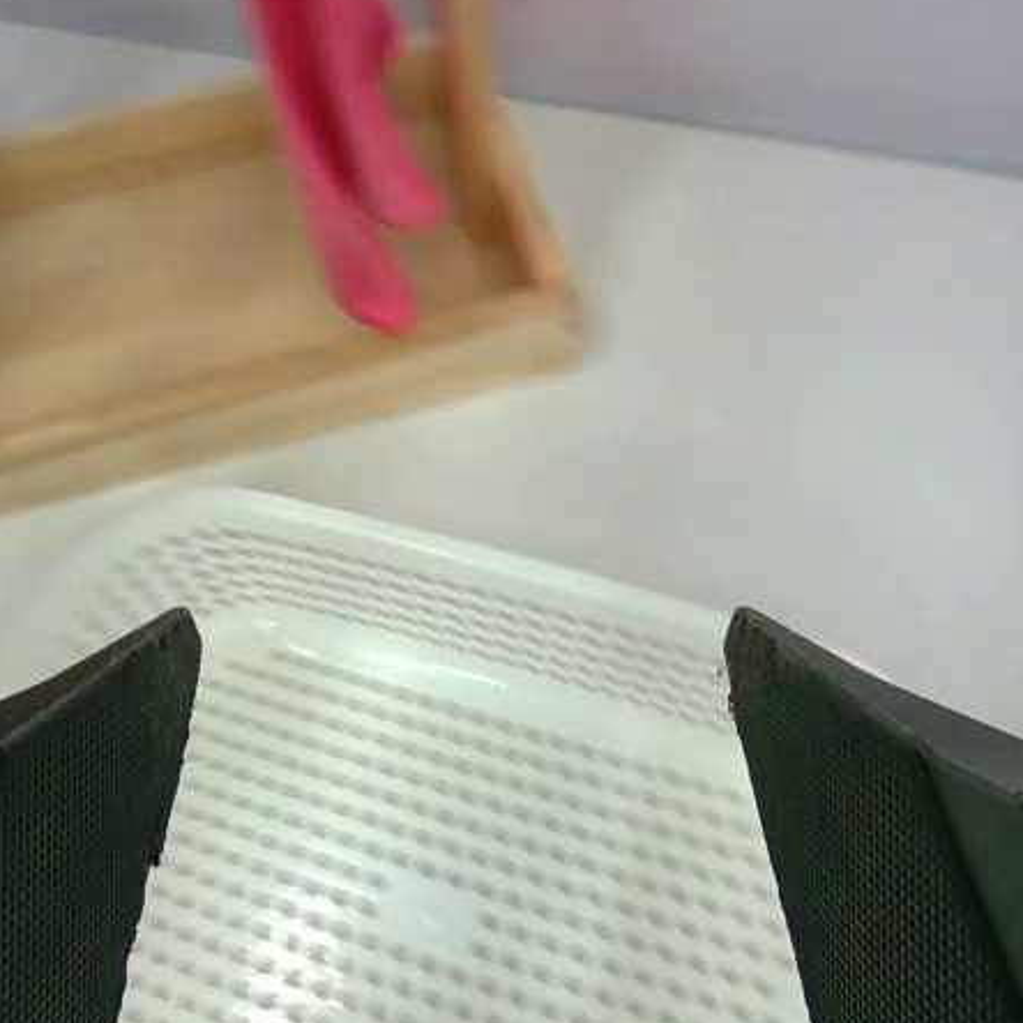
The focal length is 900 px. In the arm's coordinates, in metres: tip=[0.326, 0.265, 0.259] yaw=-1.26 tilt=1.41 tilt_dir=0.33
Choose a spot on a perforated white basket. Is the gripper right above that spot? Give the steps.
Perforated white basket: pixel (464, 823)
Where the gripper would land: (523, 868)
Error right in the image ≈ -0.024 m
Error up in the image ≈ 0.018 m
Image right, in the arm's axes = (cos(yaw), sin(yaw)) = (cos(-1.26), sin(-1.26)) = (0.306, -0.952)
Image up, in the arm's axes = (-sin(yaw), cos(yaw)) = (0.952, 0.306)
Move = error right * image right + error up * image up = -0.024 * (0.306, -0.952) + 0.018 * (0.952, 0.306) = (0.010, 0.028) m
Target = tip + move = (0.326, 0.265) + (0.010, 0.028) = (0.336, 0.293) m
Length of the move = sqrt(0.010^2 + 0.028^2) = 0.030 m
Lined up (within 0.02 m)? 0.030 >= 0.02, so no
